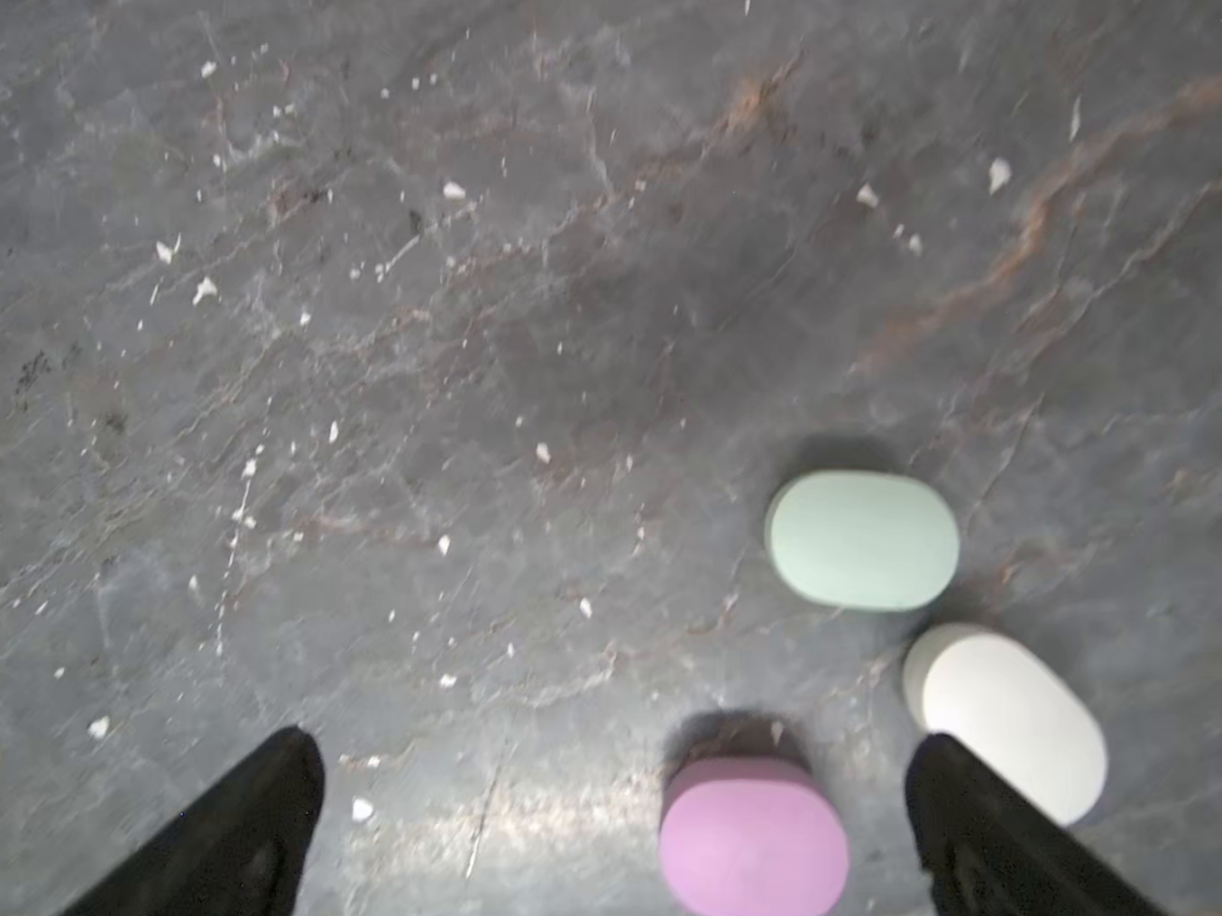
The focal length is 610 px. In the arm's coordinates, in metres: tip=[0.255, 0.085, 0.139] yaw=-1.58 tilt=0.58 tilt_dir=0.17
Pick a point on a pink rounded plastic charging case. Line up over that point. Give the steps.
Pink rounded plastic charging case: at (754, 835)
Spot straight below the gripper: (653, 597)
Offset right in the picture: about 0.034 m
Offset up in the picture: about -0.066 m
Picture right, in the arm's axes = (cos(yaw), sin(yaw)) = (cos(-1.58), sin(-1.58)) = (-0.009, -1.000)
Picture up, in the arm's axes = (-sin(yaw), cos(yaw)) = (1.000, -0.009)
Move = offset right * picture right + offset up * picture up = 0.034 * (-0.009, -1.000) + (-0.066) * (1.000, -0.009) = (-0.066, -0.033) m
Goal = tip + move = (0.255, 0.085) + (-0.066, -0.033) = (0.189, 0.052) m
Length of the move = sqrt((-0.066)^2 + (-0.033)^2) = 0.074 m
Lined up before moving (within 0.02 m)? 0.074 >= 0.02, so no
